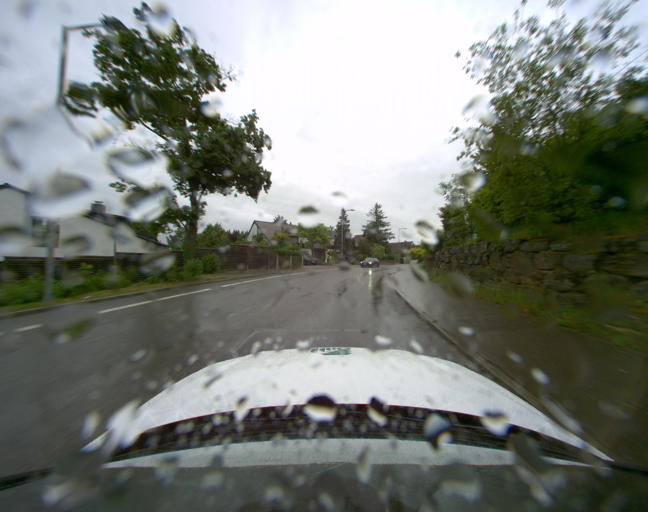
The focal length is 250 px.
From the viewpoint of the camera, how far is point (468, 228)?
1216 centimetres

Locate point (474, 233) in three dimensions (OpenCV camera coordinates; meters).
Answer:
(6.53, -0.98, 10.56)

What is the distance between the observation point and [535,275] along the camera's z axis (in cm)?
618

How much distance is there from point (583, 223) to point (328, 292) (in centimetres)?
828

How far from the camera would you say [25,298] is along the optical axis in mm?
7550

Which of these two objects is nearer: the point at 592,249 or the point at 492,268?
the point at 592,249

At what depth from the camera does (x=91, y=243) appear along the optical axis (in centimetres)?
1895

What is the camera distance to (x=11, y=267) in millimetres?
12971

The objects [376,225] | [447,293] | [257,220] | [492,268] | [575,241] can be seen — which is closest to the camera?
[575,241]

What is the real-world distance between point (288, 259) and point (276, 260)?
212 cm

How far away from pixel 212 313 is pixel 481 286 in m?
8.20

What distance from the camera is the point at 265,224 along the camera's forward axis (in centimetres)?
4485

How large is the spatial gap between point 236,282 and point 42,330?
8137 mm

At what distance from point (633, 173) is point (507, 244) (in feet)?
11.7

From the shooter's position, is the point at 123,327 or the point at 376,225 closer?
the point at 123,327

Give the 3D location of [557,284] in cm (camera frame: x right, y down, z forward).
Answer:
(535, 64, 555)

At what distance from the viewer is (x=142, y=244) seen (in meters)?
20.2

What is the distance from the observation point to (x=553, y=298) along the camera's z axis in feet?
15.7

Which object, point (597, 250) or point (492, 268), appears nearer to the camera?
point (597, 250)

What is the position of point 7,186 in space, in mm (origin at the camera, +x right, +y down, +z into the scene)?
(-21146, -4595, 16691)

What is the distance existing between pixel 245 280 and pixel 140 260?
25.8 ft

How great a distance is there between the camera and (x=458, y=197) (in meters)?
13.0

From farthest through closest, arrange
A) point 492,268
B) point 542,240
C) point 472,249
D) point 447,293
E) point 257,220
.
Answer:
point 257,220 > point 472,249 > point 447,293 > point 492,268 > point 542,240
